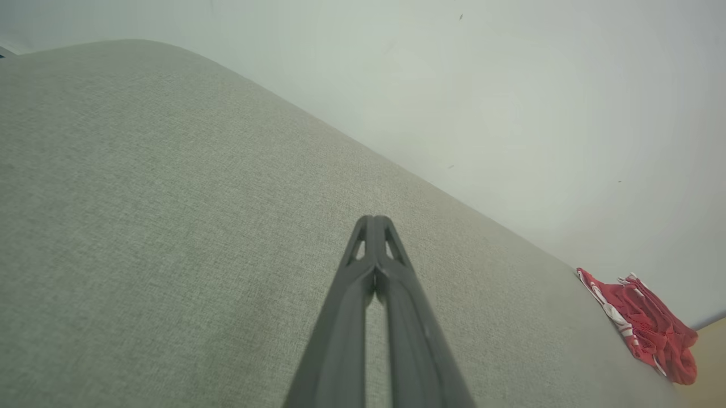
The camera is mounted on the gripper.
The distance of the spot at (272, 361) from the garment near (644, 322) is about 64.0 cm.
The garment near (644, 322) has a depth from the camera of 46.1 cm.
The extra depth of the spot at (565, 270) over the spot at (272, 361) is 40.4 cm.
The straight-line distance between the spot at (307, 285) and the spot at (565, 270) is 59.1 cm.
